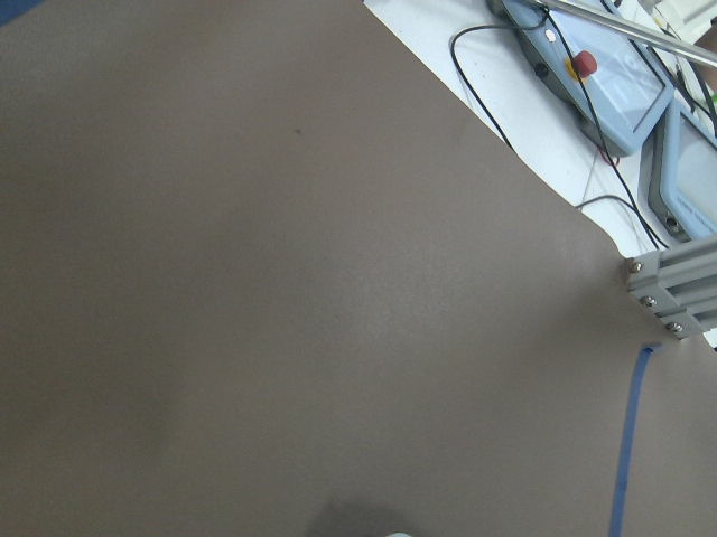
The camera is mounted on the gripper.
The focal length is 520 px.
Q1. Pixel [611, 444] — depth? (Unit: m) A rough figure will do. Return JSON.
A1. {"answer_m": 0.32}

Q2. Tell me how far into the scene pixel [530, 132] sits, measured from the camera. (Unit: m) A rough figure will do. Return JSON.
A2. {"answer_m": 0.57}

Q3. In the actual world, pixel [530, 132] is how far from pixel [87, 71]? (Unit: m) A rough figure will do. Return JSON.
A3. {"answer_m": 0.47}

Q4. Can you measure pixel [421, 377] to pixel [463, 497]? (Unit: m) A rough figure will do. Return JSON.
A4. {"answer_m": 0.06}

